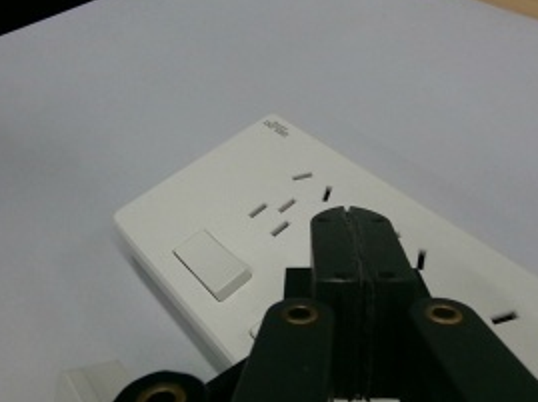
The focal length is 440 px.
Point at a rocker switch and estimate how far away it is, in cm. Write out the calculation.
Position in the image: (211, 267)
Edges: (197, 279), (226, 249)
Size in the image = sqrt((226 - 197)^2 + (279 - 249)^2) = 42 px
Physical size: about 1.4 cm
Distance = focal length * physical size / size in the image = 440 * 1.4 / 42 = 14.7 cm
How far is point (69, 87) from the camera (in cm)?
27.5
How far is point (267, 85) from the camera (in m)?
0.258
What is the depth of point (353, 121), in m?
0.231
